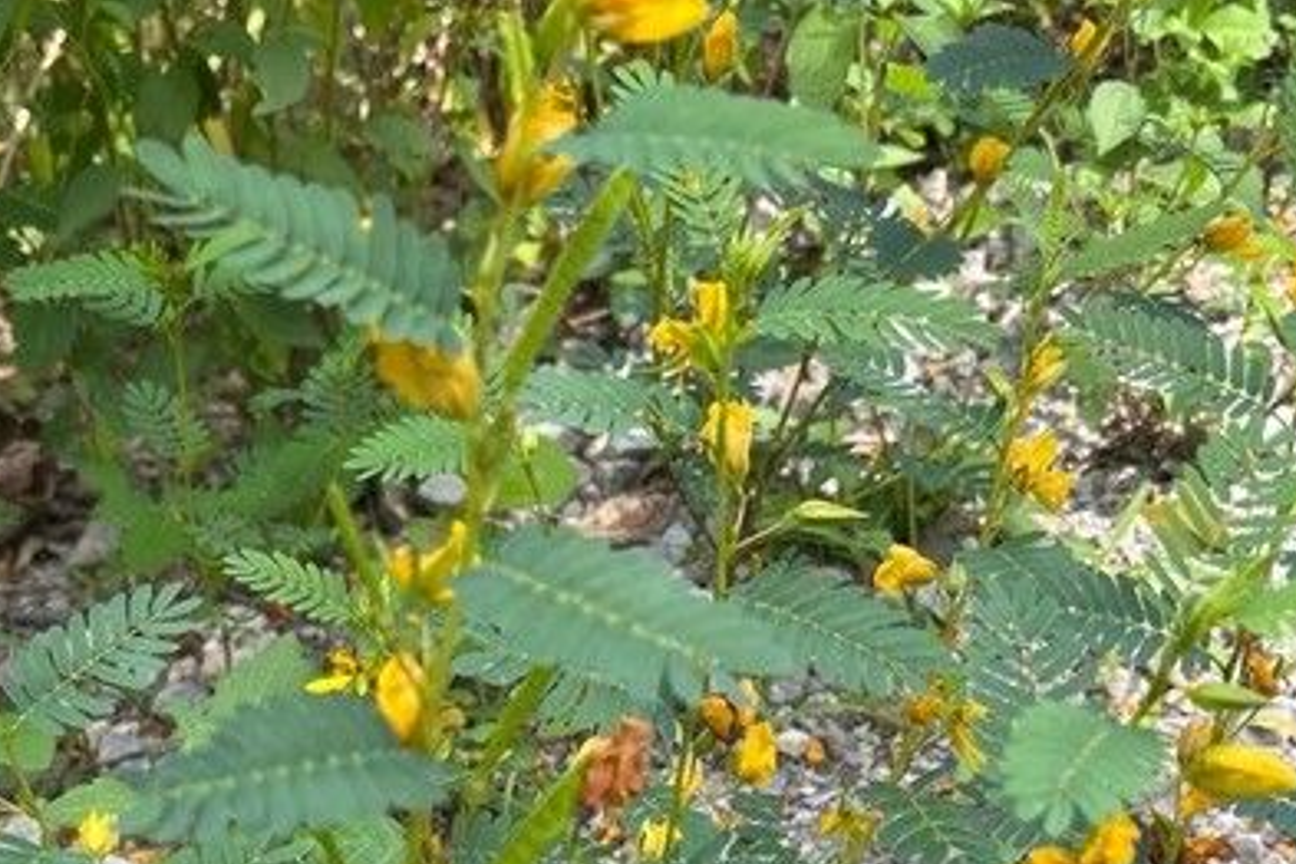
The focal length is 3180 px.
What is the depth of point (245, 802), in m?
0.528
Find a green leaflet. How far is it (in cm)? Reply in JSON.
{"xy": [611, 615], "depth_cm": 53.3}
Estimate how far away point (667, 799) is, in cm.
70.0
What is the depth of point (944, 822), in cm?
69.1
